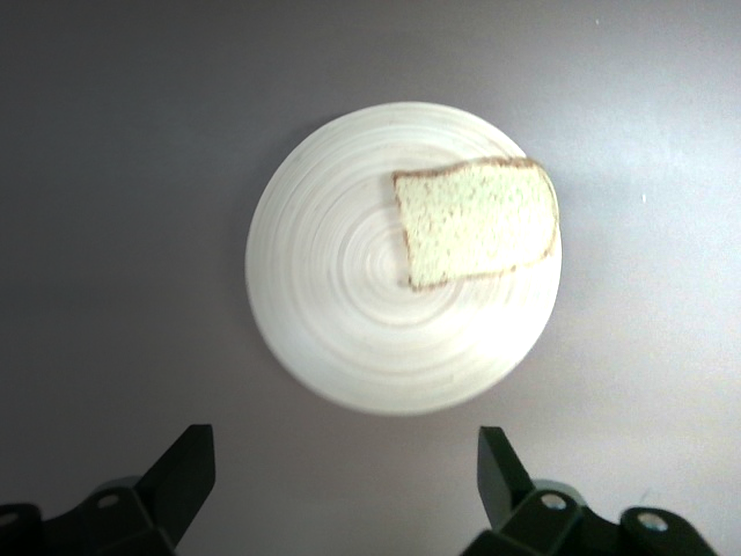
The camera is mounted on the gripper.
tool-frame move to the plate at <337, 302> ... left by 3 centimetres; up by 2 centimetres; forward by 29 centimetres
